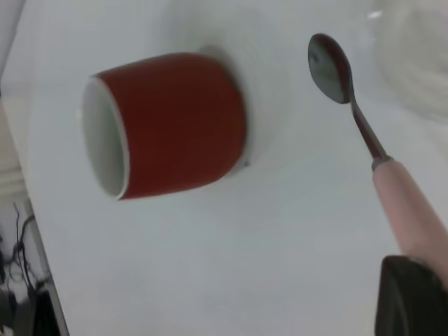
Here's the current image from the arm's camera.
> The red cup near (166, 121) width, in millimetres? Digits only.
112
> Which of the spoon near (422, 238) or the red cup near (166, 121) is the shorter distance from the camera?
spoon
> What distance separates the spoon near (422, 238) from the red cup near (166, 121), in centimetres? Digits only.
23.2
